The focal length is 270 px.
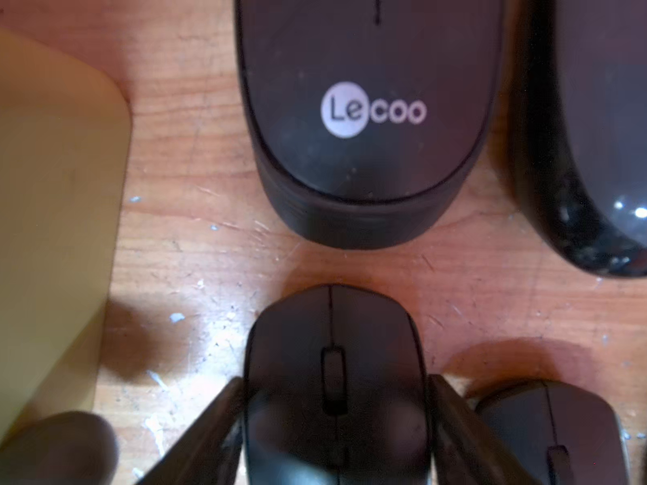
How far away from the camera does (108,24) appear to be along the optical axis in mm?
79

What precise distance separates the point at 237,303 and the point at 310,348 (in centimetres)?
3.3

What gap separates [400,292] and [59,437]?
105mm

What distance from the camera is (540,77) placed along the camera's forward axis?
6.0 cm

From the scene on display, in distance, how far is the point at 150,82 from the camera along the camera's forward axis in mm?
82

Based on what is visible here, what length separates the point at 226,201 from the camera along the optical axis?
89mm

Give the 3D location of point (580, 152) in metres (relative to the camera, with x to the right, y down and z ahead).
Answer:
(0.057, -0.019, 0.057)

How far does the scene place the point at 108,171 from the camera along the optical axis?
84 millimetres

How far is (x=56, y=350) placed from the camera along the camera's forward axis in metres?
0.09

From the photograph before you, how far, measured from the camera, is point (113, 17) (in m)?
0.08

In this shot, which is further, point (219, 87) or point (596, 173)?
point (219, 87)

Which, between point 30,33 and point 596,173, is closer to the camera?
point 596,173

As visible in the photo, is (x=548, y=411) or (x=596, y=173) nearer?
(x=596, y=173)

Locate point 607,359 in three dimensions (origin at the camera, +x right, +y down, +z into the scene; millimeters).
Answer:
(108, 41, 97)

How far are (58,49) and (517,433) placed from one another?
17.7 cm

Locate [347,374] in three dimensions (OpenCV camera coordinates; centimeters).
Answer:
(0.7, 3.5, 7.7)

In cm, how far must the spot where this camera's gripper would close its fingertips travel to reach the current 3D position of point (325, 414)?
2.2

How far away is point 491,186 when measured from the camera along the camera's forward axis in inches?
3.31

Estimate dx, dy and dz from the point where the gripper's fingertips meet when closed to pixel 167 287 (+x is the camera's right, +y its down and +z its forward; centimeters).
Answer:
(-6.0, -3.5, 0.1)

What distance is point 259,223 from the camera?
9.0 cm

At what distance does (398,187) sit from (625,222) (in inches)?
2.06

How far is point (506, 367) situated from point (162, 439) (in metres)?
0.14

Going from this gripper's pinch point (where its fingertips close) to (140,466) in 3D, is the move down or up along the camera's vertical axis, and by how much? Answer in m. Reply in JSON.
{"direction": "down", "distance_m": 0.036}

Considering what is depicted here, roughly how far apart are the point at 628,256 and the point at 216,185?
0.369ft

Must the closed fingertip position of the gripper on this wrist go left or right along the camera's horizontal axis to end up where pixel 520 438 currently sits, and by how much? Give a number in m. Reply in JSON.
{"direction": "right", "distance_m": 0.058}
